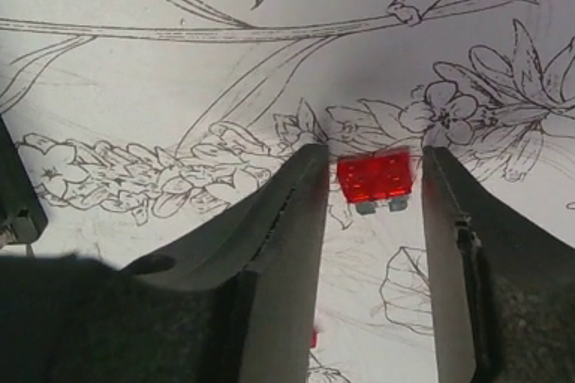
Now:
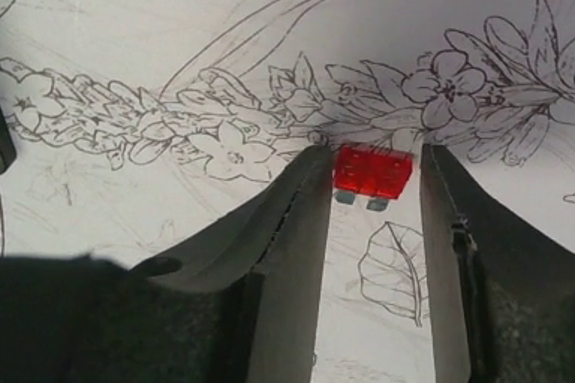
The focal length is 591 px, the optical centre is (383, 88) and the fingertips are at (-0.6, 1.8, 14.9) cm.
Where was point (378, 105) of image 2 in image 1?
[379, 139]
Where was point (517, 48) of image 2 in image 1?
[502, 72]
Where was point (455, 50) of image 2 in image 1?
[445, 80]
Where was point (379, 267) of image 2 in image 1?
[400, 290]
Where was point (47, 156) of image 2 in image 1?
[76, 219]
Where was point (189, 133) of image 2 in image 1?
[206, 184]
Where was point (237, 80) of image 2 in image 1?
[245, 130]
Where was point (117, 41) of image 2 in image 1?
[131, 106]
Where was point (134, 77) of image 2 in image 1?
[149, 137]
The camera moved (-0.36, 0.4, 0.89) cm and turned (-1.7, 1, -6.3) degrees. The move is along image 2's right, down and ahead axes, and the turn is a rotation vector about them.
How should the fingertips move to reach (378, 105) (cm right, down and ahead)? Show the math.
Match in image 1: (379, 139)
Lens distortion: small
Corrected for the turn = (379, 139) rotated by (1.7, -1, 6.3) degrees = (364, 120)
Disparity in y = 120 - 105 = 15 px
Pixels from centre = 120 - 88 = 32 px
Depth = (focal length * move down - pixels from centre * move ahead) / disparity = (591 * 0.4 - 32 * 0.89) / 15 = (236.4 - 28.48) / 15 = 207.92 / 15 = 13.9 cm
Right of the camera = (x - centre x) * depth / focal length = (378 - 383) * 13.9 / 591 = -0.1 cm
Down from the camera = (y - centre y) * depth / focal length = (105 - 88) * 13.9 / 591 = 0.4 cm
Offset = (right, down, depth) - fingertips = (-0.1, 0.4, 13.9) - (-0.6, 1.8, 14.9) = (0.5, -1.4, -1.0) cm
If I closed now, would that point be between the fingertips? maybe
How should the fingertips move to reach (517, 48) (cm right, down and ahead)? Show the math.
Match in image 1: (502, 72)
Lens distortion: small
Corrected for the turn = (502, 72) rotated by (1.7, -1, 6.3) degrees = (493, 67)
Disparity in x = 493 - 517 = -24 px
Pixels from centre = 493 - 383 = 110 px
Depth = (focal length * move right - pixels from centre * move ahead) / disparity = (591 * (-0.36) - 110 * 0.89) / (-24) = (-212.76 - 97.9) / (-24) = -310.66 / (-24) = 12.9 cm
Right of the camera = (x - centre x) * depth / focal length = (517 - 383) * 12.9 / 591 = 2.9 cm
Down from the camera = (y - centre y) * depth / focal length = (48 - 88) * 12.9 / 591 = -0.9 cm
Offset = (right, down, depth) - fingertips = (2.9, -0.9, 12.9) - (-0.6, 1.8, 14.9) = (3.5, -2.7, -2.0) cm
If I closed now, would that point be between the fingertips? no
